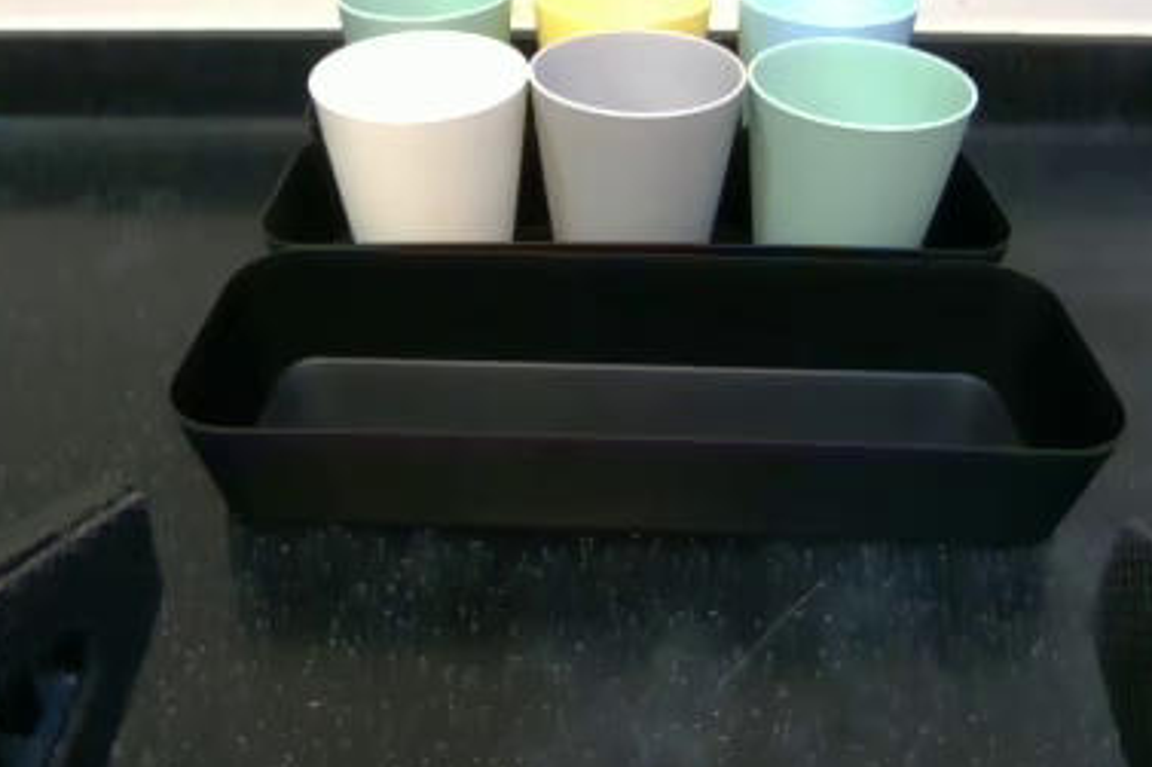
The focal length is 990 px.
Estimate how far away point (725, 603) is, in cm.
27.1
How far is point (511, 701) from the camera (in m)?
0.25
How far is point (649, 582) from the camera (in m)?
0.28
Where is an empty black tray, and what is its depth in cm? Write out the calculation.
Pixel: (627, 484)
Edge pixels: (179, 378), (1119, 406)
Apparent span = √((1119 − 179)² + (406 − 378)²) = 940 px
Real span ≈ 27.1 cm
Depth = focal length × real span / apparent span = 990 × 27.1 / 940 = 28.5 cm
